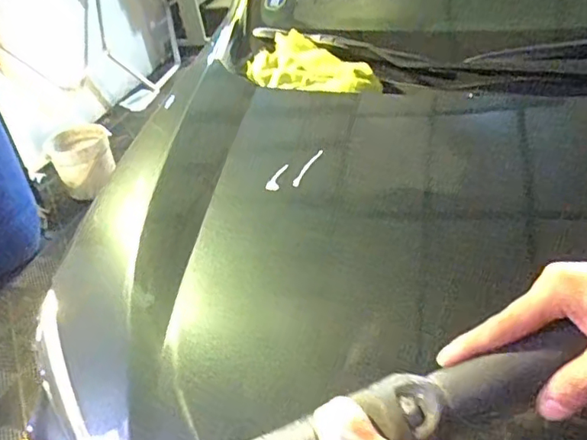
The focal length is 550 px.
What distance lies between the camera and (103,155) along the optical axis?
265.2 cm

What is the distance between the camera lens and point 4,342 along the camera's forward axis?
2040 millimetres

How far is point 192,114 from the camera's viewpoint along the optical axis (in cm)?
217.0

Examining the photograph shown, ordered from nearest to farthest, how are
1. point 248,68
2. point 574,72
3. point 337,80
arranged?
point 574,72, point 337,80, point 248,68

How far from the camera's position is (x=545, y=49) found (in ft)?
2.71

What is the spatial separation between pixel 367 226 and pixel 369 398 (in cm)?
130.0

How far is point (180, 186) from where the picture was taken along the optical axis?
1.83 meters

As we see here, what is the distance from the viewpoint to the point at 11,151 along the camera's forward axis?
7.724 feet

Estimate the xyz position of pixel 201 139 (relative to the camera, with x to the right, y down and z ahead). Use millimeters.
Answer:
(-370, -321, 2225)

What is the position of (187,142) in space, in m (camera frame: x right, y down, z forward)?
(-0.426, -0.310, 2.232)

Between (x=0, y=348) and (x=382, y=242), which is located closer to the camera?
(x=382, y=242)

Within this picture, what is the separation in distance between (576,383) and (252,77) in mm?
841

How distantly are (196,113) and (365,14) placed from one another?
1.10 meters

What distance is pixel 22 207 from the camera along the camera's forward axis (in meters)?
2.35

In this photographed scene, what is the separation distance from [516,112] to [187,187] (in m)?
1.20

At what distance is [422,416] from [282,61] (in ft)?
2.56

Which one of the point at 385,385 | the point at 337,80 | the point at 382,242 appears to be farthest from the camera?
the point at 382,242

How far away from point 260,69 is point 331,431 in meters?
0.80

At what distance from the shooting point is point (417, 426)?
1.151ft

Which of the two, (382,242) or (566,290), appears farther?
(382,242)

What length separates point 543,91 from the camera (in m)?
0.84

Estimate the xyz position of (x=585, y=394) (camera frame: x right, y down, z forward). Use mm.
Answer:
(174, 104, 324)

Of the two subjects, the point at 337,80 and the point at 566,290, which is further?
the point at 337,80
